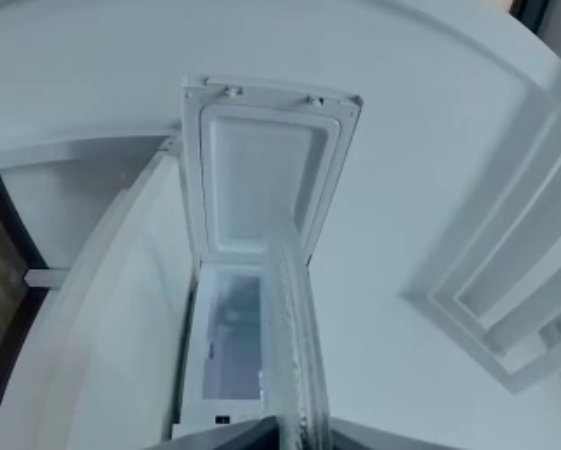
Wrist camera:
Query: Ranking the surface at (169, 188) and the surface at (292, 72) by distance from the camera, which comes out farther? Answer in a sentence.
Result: The surface at (292, 72) lies farther out.
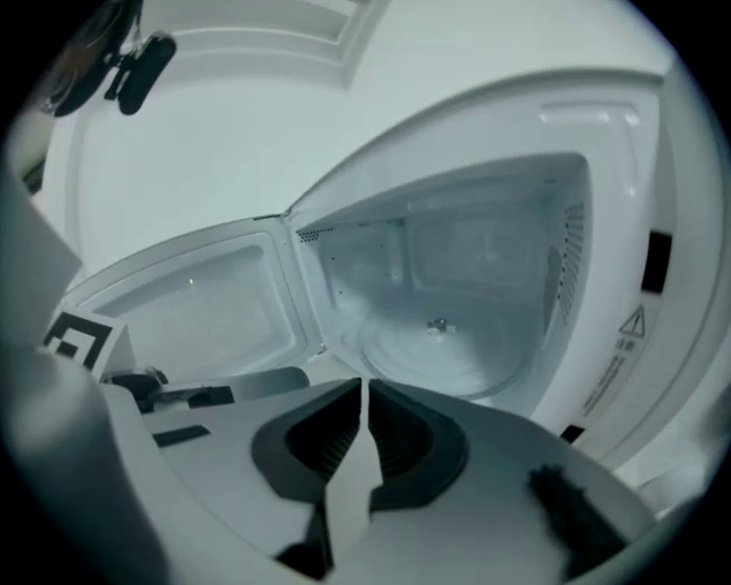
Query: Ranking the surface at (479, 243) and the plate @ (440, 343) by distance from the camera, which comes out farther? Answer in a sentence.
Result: The surface at (479, 243) lies farther out.
